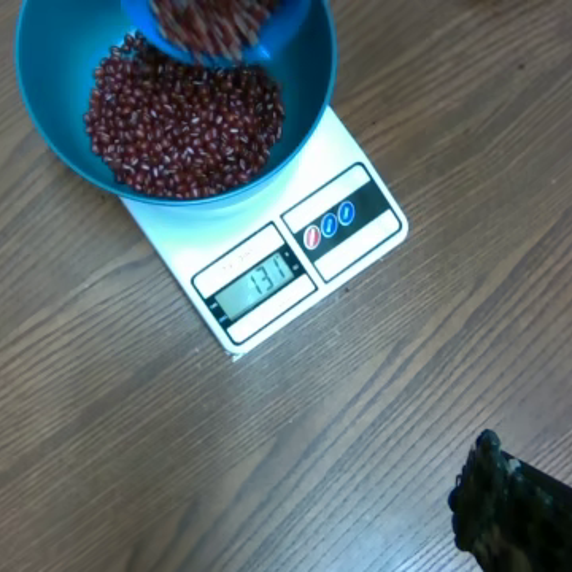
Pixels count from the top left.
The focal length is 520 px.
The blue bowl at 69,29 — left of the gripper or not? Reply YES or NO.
YES
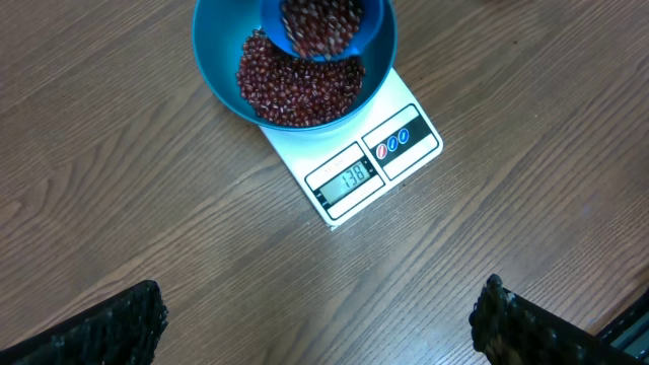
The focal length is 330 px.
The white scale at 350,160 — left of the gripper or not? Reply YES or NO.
NO
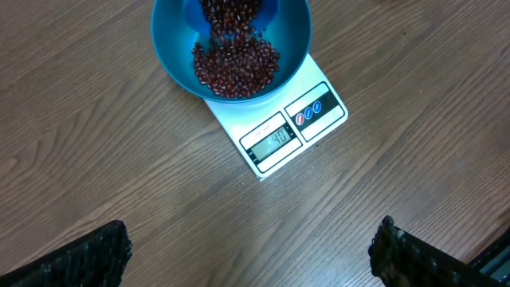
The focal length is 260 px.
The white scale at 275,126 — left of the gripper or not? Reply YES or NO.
NO
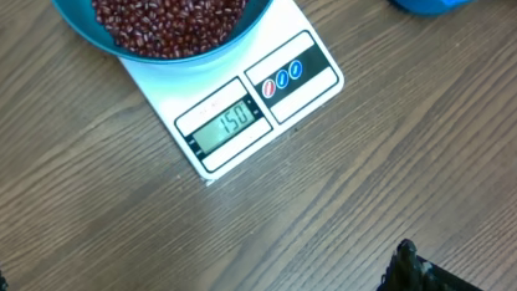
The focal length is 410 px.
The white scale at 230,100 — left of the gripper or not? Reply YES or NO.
NO
